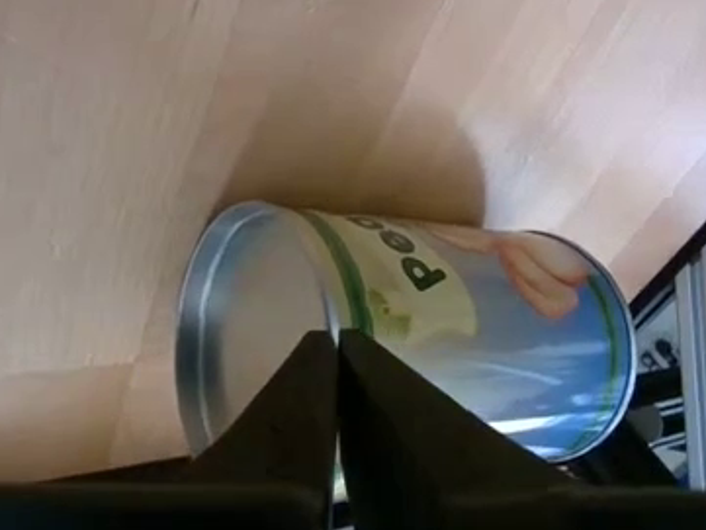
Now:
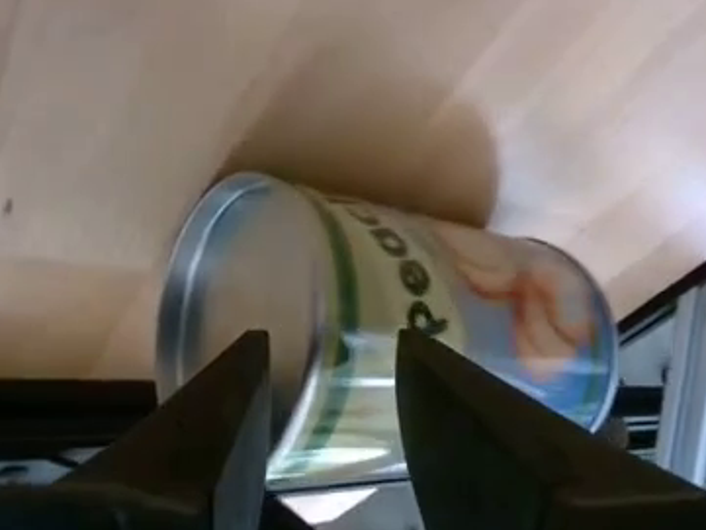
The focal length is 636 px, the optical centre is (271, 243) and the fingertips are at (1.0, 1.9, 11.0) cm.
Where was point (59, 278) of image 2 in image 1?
[53, 384]
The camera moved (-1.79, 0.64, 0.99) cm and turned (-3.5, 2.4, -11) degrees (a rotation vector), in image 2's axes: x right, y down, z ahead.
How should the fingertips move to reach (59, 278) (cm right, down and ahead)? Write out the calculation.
In image 1: (53, 384)
Lens distortion: small
Corrected for the turn = (53, 384) rotated by (3.5, -2.4, 11) degrees = (6, 299)
Shift in x = 6 - 59 = -53 px
Pixels from centre = 6 - 271 = -265 px
Depth = (focal length * move right - pixels from centre * move ahead) / shift = (636 * (-1.79) - (-265) * 0.99) / (-53) = (-1138.44 - (-262.35)) / (-53) = -876.09 / (-53) = 16.5 cm
Right of the camera = (x - centre x) * depth / focal length = (59 - 271) * 16.5 / 636 = -5.5 cm
Down from the camera = (y - centre y) * depth / focal length = (278 - 243) * 16.5 / 636 = 0.9 cm
Offset = (right, down, depth) - fingertips = (-5.5, 0.9, 16.5) - (1.0, 1.9, 11.0) = (-6.5, -1.0, 5.5) cm
Would the fingertips close on that exact spot? no
